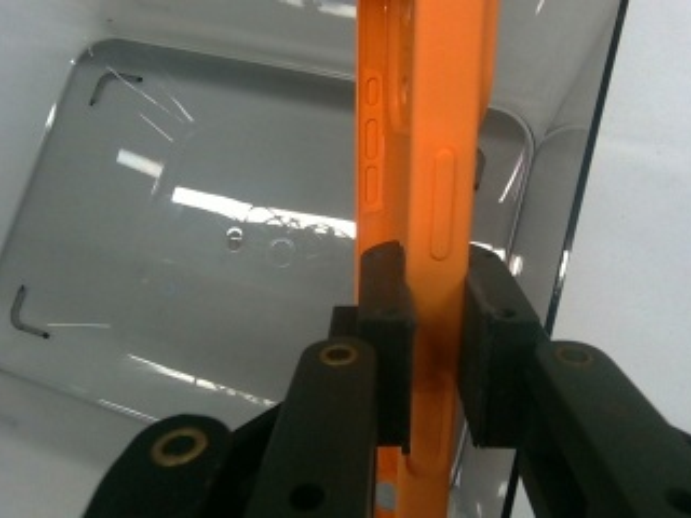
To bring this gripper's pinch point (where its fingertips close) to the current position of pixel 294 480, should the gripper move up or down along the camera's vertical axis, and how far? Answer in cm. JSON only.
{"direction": "down", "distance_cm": 1.7}

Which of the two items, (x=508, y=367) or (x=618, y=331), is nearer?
(x=508, y=367)

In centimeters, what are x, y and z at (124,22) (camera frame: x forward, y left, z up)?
(24.0, 10.9, 11.7)

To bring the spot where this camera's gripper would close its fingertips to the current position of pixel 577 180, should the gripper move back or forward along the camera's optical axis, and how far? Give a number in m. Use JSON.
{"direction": "back", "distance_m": 0.023}

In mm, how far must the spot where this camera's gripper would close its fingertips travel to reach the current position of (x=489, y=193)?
94

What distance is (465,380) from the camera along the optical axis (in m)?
0.083

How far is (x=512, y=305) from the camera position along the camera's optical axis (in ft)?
0.249

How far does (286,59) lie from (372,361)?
0.186m

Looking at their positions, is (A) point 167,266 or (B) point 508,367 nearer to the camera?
(B) point 508,367

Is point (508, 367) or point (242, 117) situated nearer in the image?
point (508, 367)

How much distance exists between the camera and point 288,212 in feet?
0.674

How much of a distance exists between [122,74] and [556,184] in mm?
208

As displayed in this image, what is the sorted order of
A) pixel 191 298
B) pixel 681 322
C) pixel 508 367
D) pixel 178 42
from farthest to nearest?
pixel 178 42 → pixel 191 298 → pixel 681 322 → pixel 508 367

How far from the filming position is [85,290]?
8.63 inches

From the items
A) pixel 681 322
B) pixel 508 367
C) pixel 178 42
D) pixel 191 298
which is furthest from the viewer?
pixel 178 42

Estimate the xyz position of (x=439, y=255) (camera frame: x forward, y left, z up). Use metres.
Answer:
(0.083, -0.017, 0.001)

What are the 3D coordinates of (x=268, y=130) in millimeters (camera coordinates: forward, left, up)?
(214, 34, 58)

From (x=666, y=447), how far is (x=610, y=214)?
0.494ft

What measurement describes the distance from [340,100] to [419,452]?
6.35 inches

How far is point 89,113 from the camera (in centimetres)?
23.5

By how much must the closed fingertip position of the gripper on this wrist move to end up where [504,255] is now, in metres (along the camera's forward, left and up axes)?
(0.072, -0.046, 0.008)

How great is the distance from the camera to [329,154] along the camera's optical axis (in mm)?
206

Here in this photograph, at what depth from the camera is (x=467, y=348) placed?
81 millimetres

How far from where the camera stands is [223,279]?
0.207 metres

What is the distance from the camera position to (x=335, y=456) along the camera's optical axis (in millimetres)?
52

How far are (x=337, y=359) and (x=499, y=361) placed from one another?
26mm

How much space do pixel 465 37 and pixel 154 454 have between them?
7.3 cm
